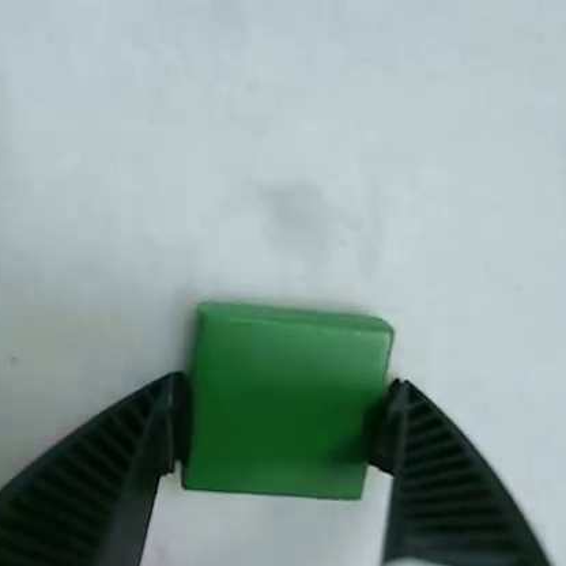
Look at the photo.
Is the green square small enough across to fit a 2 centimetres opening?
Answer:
No
